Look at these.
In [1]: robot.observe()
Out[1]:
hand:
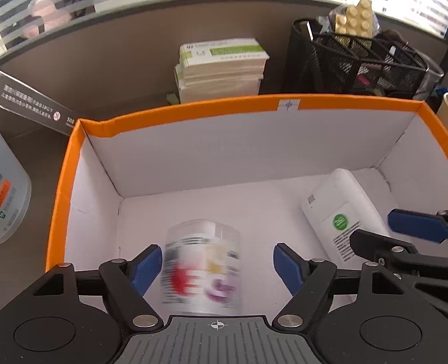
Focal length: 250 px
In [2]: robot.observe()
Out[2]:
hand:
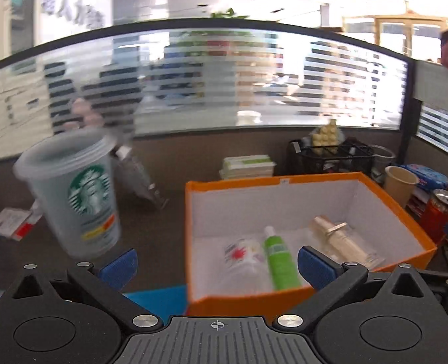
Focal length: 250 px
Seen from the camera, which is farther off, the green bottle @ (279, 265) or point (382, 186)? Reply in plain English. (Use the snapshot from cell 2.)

Between the green bottle @ (279, 265) and point (382, 186), the one lying at greater depth is point (382, 186).

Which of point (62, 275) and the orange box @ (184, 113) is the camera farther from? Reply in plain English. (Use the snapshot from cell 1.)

Out of point (62, 275) and the orange box @ (184, 113), the one further from the camera is the orange box @ (184, 113).

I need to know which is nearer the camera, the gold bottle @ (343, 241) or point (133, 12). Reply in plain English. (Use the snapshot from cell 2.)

When the gold bottle @ (343, 241) and point (133, 12) are compared by distance to the camera, the closer is the gold bottle @ (343, 241).

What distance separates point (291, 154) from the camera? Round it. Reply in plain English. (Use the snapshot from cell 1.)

Point (291, 154) sits 0.20 m from the camera.

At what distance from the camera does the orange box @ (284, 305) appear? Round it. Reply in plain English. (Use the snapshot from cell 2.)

The orange box @ (284, 305) has a depth from the camera of 0.19 m.

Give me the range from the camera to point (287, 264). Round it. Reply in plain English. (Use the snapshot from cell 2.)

From the lens, point (287, 264) is about 0.32 m away.

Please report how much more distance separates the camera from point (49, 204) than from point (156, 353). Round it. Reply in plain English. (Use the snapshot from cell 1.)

Point (49, 204) sits deeper in the scene than point (156, 353), by 0.18 m.

